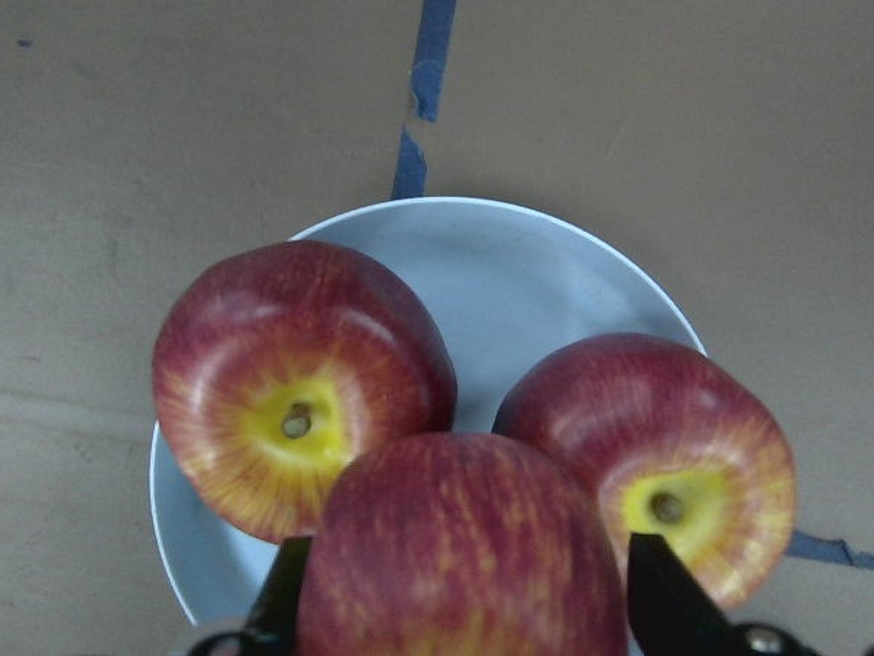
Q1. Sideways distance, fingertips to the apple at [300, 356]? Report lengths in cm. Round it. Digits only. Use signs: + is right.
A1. -4

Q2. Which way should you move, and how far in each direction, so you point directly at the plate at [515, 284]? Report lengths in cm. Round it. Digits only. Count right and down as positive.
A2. +2, -6

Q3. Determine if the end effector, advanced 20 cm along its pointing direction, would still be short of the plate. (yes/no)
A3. No.

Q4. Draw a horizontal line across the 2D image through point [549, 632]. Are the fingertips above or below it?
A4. Above.

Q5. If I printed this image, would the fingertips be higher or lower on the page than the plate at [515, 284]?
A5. Lower.

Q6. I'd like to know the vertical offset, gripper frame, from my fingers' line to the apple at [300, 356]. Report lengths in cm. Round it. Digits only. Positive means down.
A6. -5

